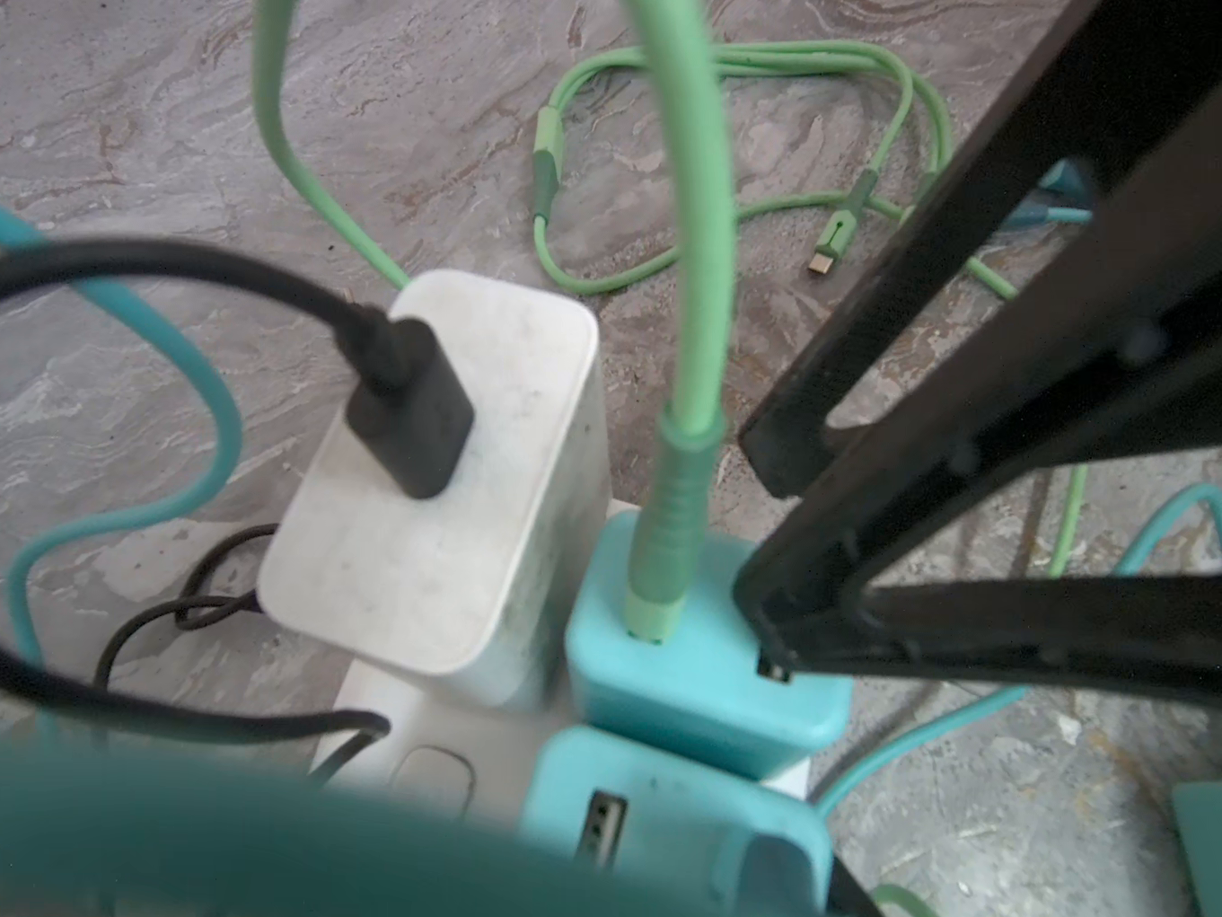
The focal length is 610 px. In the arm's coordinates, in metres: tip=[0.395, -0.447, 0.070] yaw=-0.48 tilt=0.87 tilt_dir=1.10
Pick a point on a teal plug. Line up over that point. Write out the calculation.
Teal plug: pixel (681, 692)
Going straight down, the gripper lands at: (631, 857)
Error right in the picture ≈ 0.008 m
Error up in the picture ≈ 0.023 m
Picture right, in the arm's axes = (cos(yaw), sin(yaw)) = (cos(-0.48), sin(-0.48)) = (0.887, -0.462)
Picture up, in the arm's axes = (-sin(yaw), cos(yaw)) = (0.462, 0.887)
Move = error right * picture right + error up * picture up = 0.008 * (0.887, -0.462) + 0.023 * (0.462, 0.887) = (0.018, 0.017) m
New position = tip + move = (0.395, -0.447) + (0.018, 0.017) = (0.413, -0.430) m
Distance to move = sqrt(0.018^2 + 0.017^2) = 0.025 m
Lined up before the move (within 0.02 m)? 0.025 >= 0.02, so no
